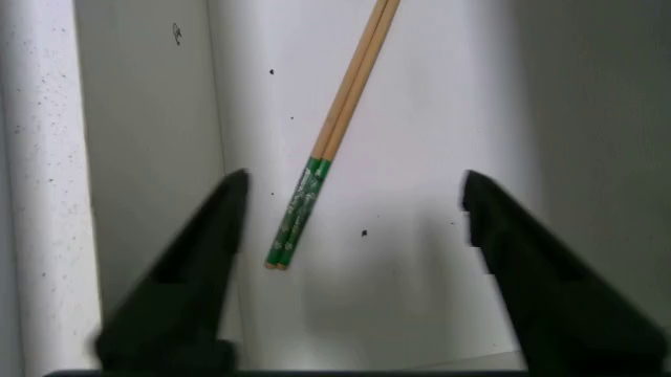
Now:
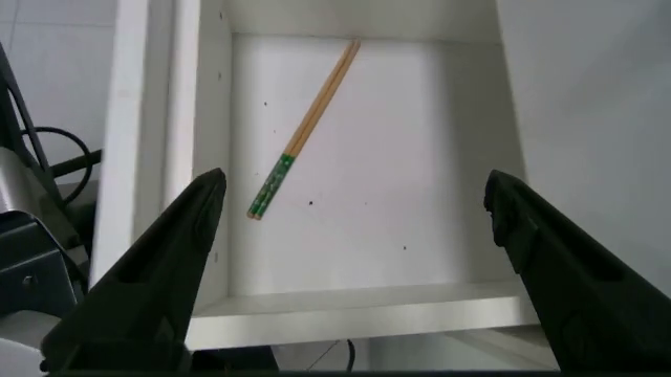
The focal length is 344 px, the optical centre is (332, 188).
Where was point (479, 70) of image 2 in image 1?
out of view
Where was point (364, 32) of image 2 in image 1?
out of view
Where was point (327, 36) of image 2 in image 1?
out of view
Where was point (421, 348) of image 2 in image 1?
out of view
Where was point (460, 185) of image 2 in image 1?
[560, 194]
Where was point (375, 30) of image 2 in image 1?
out of view
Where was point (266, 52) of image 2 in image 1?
out of view
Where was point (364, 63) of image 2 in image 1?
out of view
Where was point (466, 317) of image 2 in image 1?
out of view
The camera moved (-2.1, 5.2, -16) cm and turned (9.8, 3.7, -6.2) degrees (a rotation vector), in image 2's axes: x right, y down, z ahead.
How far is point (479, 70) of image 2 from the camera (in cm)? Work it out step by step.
Match in image 1: out of view, so can't triangulate
Depth ≈ 37.4 cm
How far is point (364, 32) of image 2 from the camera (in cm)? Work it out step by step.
Match in image 1: out of view, so can't triangulate
Depth ≈ 37.8 cm
